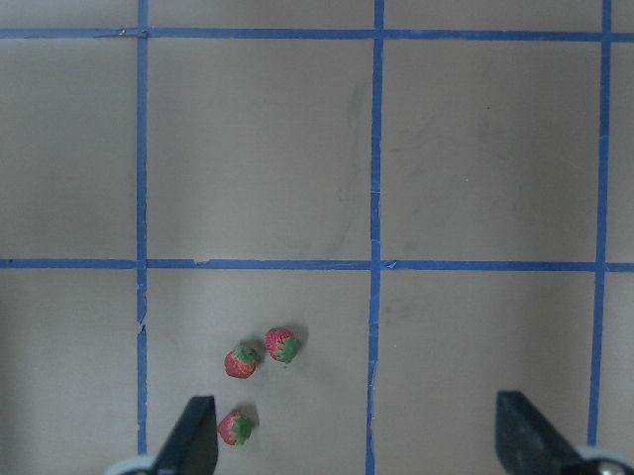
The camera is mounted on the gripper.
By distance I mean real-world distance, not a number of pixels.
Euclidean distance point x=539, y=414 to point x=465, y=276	14 in
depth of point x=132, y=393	19 in
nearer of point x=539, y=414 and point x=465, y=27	point x=539, y=414
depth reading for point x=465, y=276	19 in
